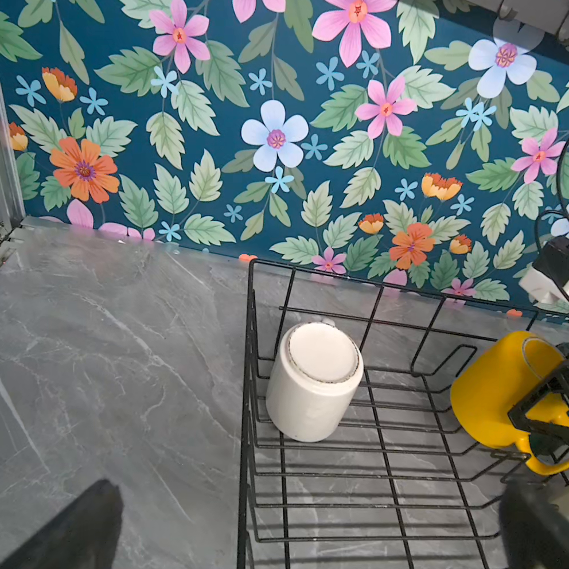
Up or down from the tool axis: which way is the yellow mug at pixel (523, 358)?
down

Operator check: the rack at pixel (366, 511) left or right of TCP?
right

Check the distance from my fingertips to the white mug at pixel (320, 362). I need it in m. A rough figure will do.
0.26 metres

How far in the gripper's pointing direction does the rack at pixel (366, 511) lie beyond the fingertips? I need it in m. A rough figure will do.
0.17 metres

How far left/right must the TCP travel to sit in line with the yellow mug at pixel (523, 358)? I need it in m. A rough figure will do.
0.19 metres right

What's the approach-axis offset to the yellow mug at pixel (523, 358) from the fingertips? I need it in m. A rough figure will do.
0.22 metres

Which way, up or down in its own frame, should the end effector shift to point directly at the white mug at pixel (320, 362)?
down

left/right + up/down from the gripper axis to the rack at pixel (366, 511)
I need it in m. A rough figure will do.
0.05 metres right; 0.27 metres down

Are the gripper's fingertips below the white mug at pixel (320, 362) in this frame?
yes

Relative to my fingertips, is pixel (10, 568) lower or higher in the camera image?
lower

